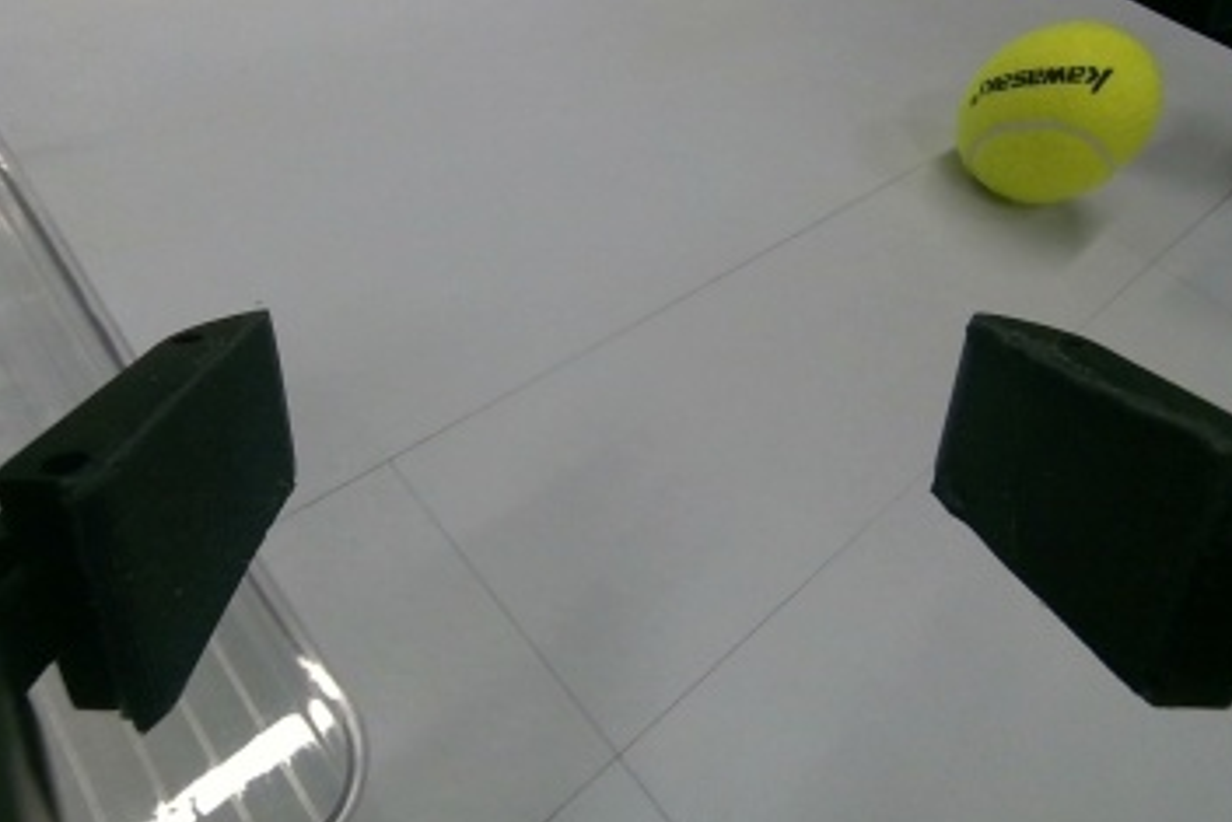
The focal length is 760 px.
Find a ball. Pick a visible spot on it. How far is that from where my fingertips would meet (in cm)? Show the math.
Where the fingertips would meet: pixel (600, 383), depth ≈ 10.8 cm
Ball: pixel (1062, 110), depth ≈ 27.4 cm
Forward = object depth − fingertip depth = 27.4 − 10.8 = 16.6 cm
Right of the fingertips ≈ 17.5 cm
Down from the fingertips ≈ -10.7 cm
Straight-line distance = √(forward² + right² + down²) = √(16.6² + 17.5² + (-10.7)²) = 26.4 cm
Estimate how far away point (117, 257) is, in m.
0.22
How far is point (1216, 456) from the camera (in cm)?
6.2
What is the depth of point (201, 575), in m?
0.08
